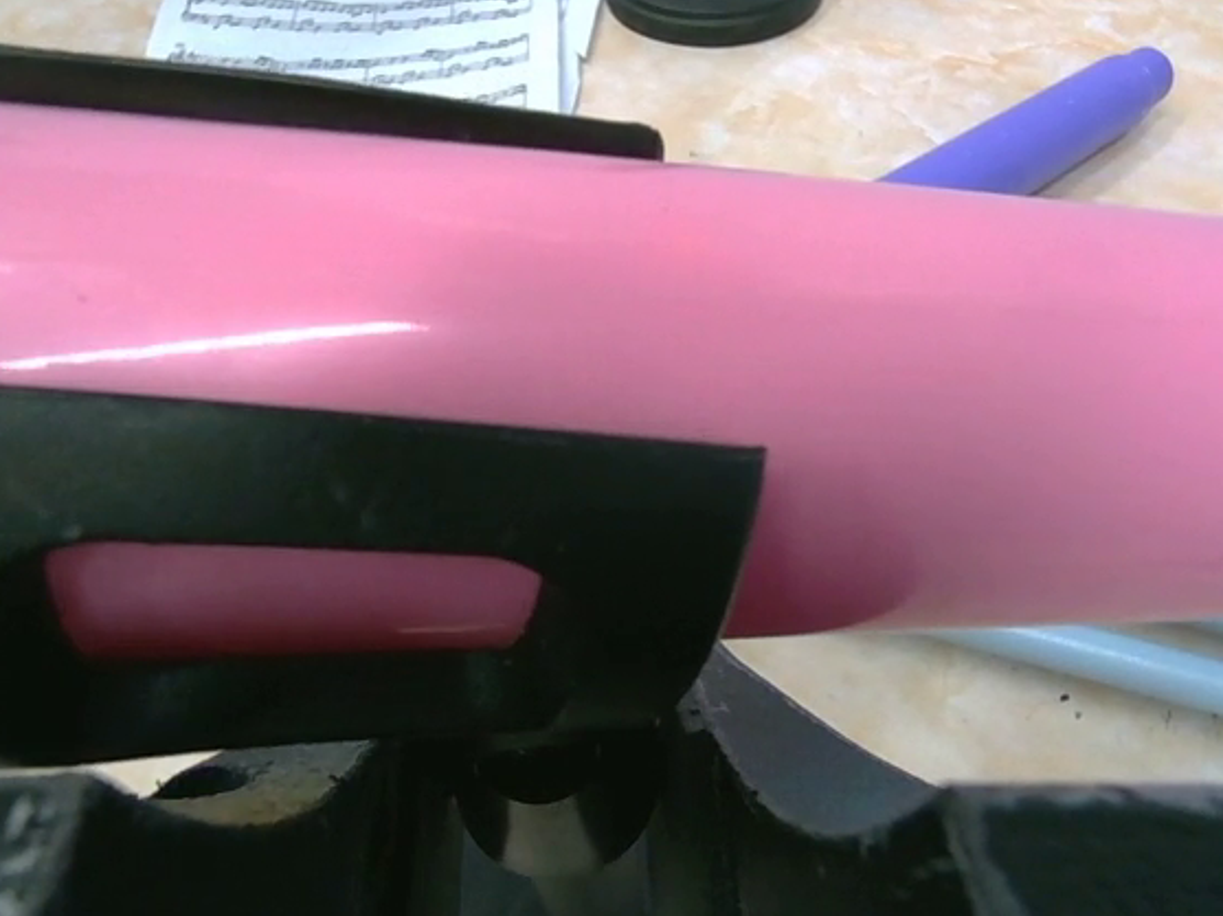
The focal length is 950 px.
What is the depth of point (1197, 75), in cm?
42.5
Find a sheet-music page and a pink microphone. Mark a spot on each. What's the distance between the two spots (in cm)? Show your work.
Sheet-music page: at (446, 31), depth ≈ 48.5 cm
Pink microphone: at (1107, 414), depth ≈ 6.8 cm
Offset in the image plane ≈ 24.5 cm
Depth offset = 48.5 − 6.8 = 41.7 cm
Straight-line distance = √(offset in the image plane² + depth offset²) = √(24.5² + 41.7²) = 48.4 cm
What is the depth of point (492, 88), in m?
0.444
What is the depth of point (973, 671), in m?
0.258
